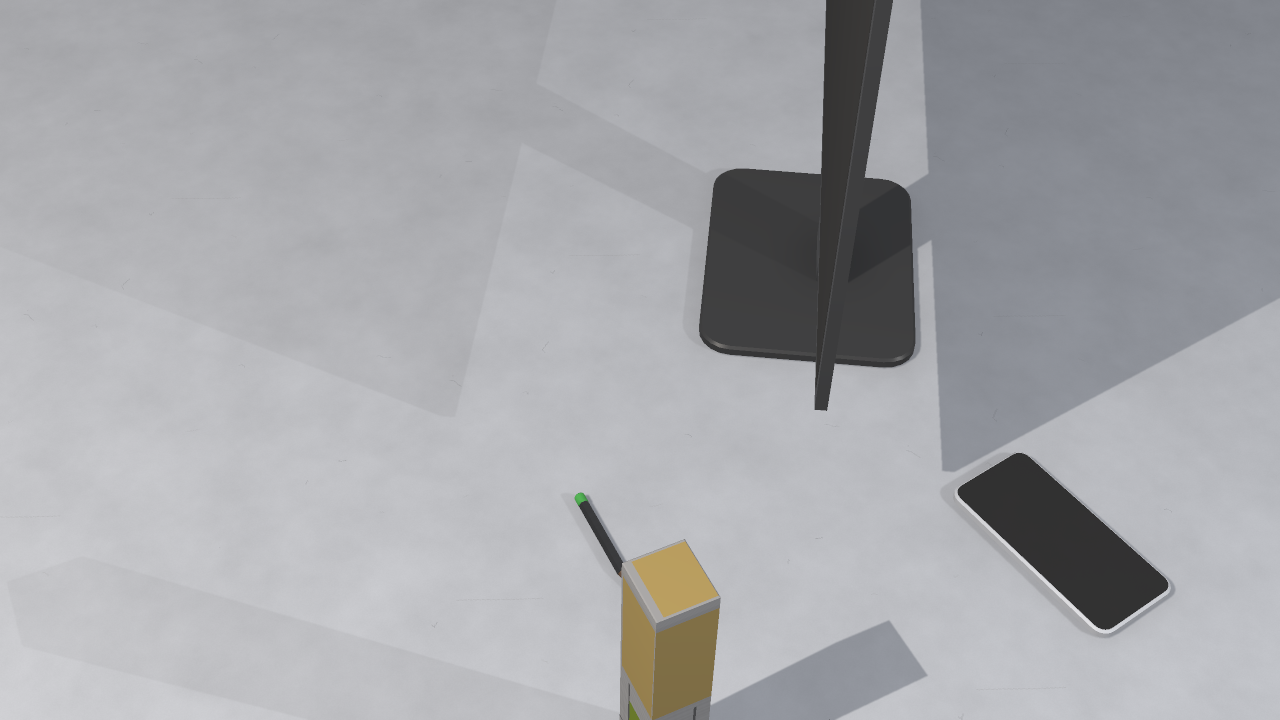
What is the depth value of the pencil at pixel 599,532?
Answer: About 1061 millimetres.
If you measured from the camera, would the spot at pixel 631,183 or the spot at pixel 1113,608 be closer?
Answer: The spot at pixel 1113,608.
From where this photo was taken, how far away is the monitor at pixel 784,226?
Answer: About 1279 millimetres.
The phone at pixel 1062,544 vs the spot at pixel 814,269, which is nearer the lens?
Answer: The phone at pixel 1062,544.
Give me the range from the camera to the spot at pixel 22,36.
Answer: About 1463 millimetres.
